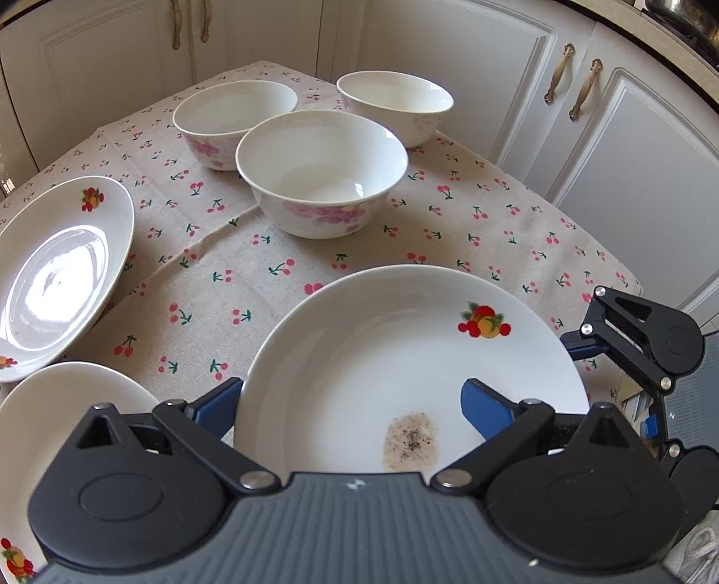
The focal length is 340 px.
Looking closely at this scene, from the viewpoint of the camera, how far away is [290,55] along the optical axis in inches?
26.91

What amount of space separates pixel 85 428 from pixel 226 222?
0.18 metres

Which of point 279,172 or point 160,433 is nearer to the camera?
point 160,433

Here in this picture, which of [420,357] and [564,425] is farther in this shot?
[420,357]

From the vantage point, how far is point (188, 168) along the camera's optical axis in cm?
26.0

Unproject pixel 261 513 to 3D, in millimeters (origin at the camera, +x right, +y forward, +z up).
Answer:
(-17, 50, -38)

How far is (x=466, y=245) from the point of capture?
9.57 inches

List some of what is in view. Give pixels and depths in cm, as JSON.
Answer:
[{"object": "cherry-print tablecloth", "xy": [215, 277], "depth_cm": 20.2}]

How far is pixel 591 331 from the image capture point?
0.16 m

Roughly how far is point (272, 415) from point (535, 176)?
0.71m

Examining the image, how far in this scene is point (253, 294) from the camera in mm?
199

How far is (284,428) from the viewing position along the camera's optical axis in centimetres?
13.8

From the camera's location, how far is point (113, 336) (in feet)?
0.56

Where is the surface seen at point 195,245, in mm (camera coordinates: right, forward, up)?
(-109, 207, 38)

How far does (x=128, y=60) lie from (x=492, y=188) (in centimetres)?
66.1

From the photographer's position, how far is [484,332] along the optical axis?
0.582ft

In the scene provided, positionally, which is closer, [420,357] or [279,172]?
[420,357]

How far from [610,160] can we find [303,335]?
0.67 m
